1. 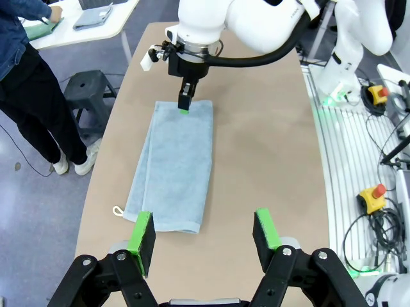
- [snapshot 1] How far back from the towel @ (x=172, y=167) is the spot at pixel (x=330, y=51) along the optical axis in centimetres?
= 162.0
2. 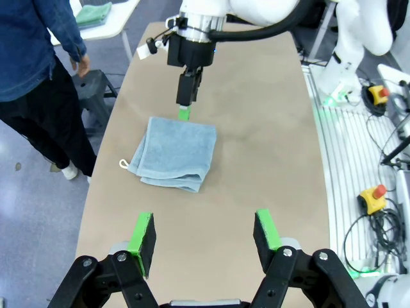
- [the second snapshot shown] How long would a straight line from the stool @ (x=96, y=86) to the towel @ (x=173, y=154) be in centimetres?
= 105.7
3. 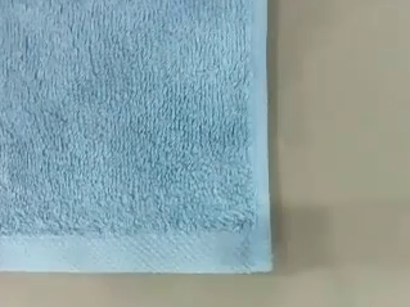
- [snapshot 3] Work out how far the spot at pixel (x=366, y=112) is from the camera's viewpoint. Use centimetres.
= 17.2
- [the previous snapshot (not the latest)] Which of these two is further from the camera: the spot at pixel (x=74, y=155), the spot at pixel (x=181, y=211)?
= spot at pixel (x=74, y=155)
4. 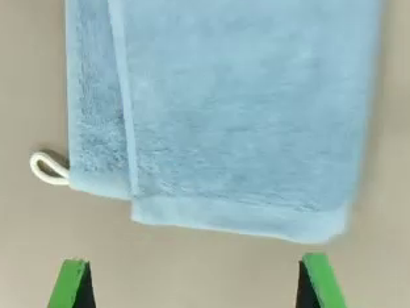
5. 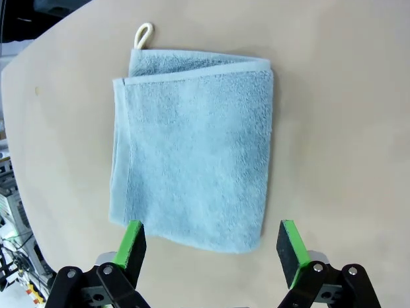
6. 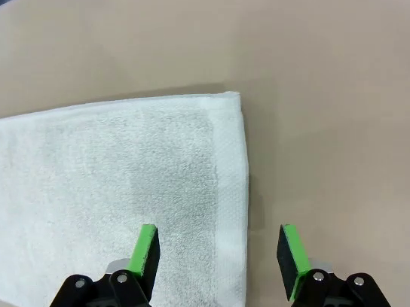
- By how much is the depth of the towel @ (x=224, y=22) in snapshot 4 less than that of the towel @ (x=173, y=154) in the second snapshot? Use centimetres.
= 31.1
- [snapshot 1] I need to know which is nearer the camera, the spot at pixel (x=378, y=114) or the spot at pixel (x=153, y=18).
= spot at pixel (x=378, y=114)
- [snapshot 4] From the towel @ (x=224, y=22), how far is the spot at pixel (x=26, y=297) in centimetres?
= 26.2
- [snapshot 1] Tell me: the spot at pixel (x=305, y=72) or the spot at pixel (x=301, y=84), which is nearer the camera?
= spot at pixel (x=301, y=84)
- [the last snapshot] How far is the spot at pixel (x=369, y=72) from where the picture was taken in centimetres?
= 14.3
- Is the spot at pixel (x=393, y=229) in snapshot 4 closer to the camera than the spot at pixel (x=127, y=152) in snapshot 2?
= Yes
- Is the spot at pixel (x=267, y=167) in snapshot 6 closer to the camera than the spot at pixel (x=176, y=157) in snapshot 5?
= Yes
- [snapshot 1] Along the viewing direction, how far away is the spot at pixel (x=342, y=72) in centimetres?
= 73.2
